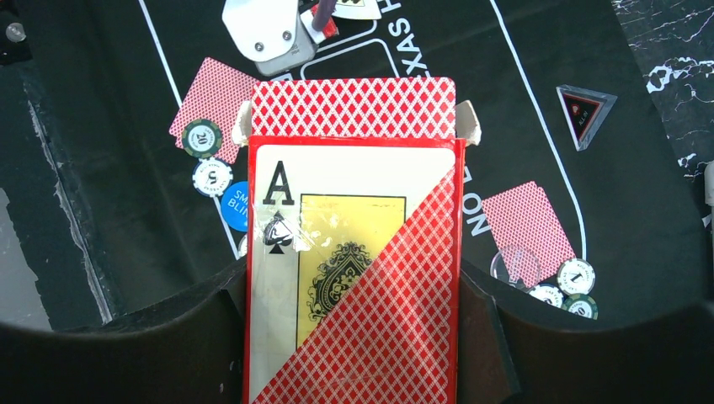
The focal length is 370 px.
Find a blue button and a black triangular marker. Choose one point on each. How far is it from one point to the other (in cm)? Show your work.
Blue button: pixel (234, 202), depth ≈ 36.1 cm
Black triangular marker: pixel (586, 104), depth ≈ 34.9 cm
Offset in the image plane ≈ 35.5 cm
Depth offset = 36.1 − 34.9 = 1.2 cm
Total distance = √(offset in the image plane² + depth offset²) = √(35.5² + 1.2²) = 35.5 cm
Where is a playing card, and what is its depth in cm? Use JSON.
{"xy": [338, 194], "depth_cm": 10.9}
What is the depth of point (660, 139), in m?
0.386
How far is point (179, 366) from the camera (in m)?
0.067
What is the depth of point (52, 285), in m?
0.353
